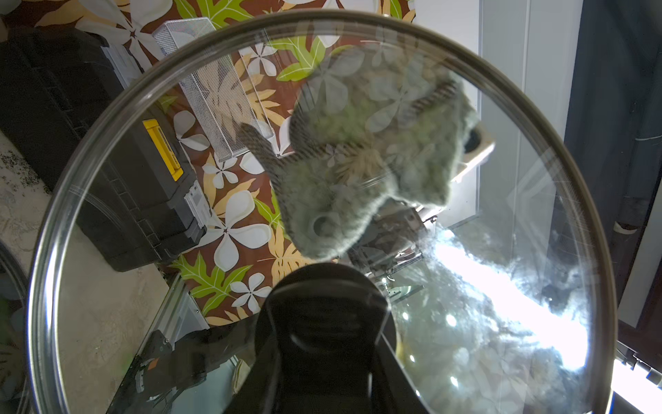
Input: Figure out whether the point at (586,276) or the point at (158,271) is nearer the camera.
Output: The point at (586,276).
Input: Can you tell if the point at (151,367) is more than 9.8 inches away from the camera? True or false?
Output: True.
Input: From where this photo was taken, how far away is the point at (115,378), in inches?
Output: 16.4 inches.
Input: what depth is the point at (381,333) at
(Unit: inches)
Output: 3.0 inches.
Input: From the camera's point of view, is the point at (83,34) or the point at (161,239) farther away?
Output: The point at (161,239).
